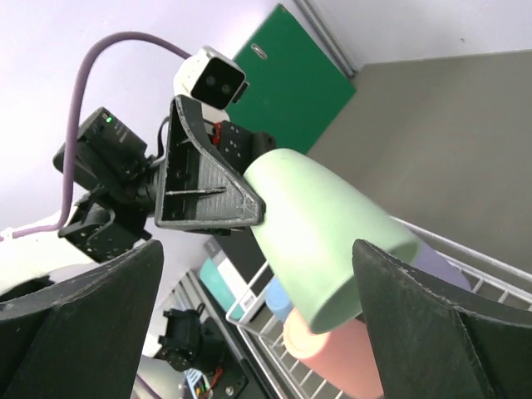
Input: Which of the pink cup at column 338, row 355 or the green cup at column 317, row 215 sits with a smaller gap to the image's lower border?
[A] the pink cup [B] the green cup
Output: A
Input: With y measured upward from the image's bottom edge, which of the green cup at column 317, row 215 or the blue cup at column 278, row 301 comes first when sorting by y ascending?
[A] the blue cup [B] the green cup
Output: A
